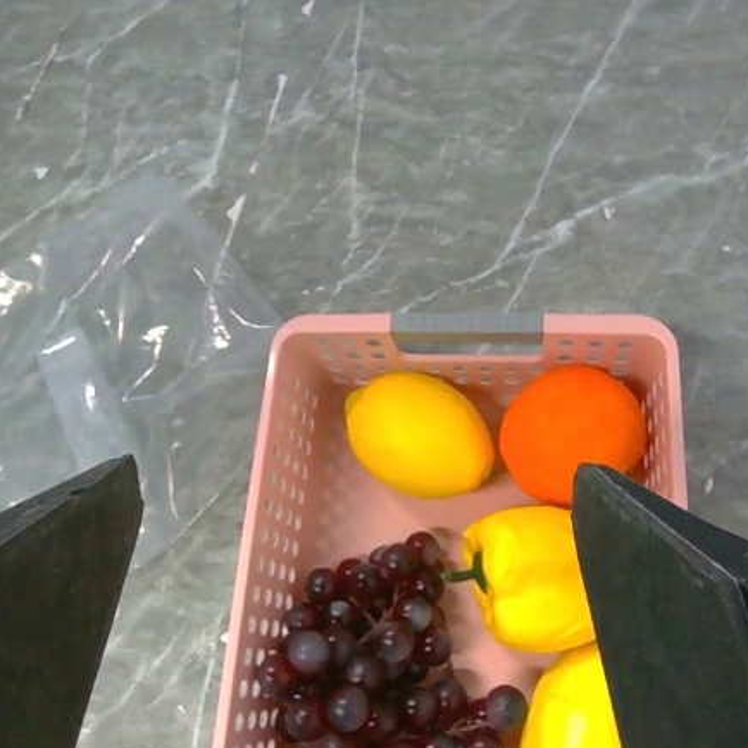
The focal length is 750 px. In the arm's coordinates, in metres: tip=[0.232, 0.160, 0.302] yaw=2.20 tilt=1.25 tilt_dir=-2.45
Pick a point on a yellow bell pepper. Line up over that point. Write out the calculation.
Yellow bell pepper: pixel (519, 554)
Spot straight below the gripper: (476, 600)
Gap right in the picture ≈ 0.025 m
Gap up in the picture ≈ 0.017 m
Picture right, in the arm's axes = (cos(yaw), sin(yaw)) = (cos(2.20), sin(2.20)) = (-0.589, 0.808)
Picture up, in the arm's axes = (-sin(yaw), cos(yaw)) = (-0.808, -0.589)
Move = gap right × picture right + gap up × picture up = 0.025 × (-0.589, 0.808) + 0.017 × (-0.808, -0.589) = (-0.028, 0.010) m
New position = tip + move = (0.232, 0.160) + (-0.028, 0.010) = (0.204, 0.170) m
Distance to move = √((-0.028)² + 0.010²) = 0.030 m
Lined up already (within 0.02 m)? 0.030 ≥ 0.02, so no
